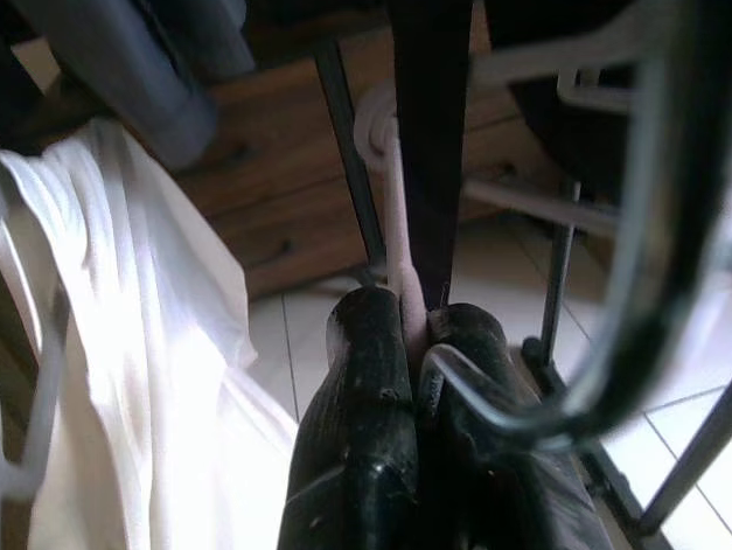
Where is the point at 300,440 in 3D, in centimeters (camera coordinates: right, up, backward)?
(-0.9, -2.4, -6.9)

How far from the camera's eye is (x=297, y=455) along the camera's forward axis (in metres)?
0.07

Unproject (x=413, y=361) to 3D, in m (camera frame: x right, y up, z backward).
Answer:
(0.008, -0.014, -0.077)

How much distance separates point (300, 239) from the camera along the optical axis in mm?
879

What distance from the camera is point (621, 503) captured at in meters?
0.65

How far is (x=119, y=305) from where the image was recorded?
22.2 cm

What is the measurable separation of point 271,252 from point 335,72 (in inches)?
13.48

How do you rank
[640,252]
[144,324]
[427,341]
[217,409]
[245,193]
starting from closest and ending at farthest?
[640,252]
[427,341]
[144,324]
[217,409]
[245,193]

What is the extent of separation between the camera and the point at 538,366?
82.8cm

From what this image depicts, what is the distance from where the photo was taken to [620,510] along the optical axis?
64.9cm

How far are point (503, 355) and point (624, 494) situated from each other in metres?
0.74

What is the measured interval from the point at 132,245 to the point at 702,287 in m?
0.25

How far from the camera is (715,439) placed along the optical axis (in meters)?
0.43

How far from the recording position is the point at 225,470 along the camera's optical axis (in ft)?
0.94

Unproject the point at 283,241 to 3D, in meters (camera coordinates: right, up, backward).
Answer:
(-0.152, 0.062, -0.875)

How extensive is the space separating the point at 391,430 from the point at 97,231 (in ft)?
0.69

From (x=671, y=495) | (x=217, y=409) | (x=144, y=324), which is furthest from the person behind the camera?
(x=671, y=495)

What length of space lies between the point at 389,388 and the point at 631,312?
32 mm

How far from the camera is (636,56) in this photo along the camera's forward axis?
0.585 feet

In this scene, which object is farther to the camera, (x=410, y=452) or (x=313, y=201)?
(x=313, y=201)

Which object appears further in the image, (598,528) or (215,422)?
(215,422)

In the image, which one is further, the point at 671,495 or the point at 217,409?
the point at 671,495

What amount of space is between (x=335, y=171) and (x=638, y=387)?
2.558 feet
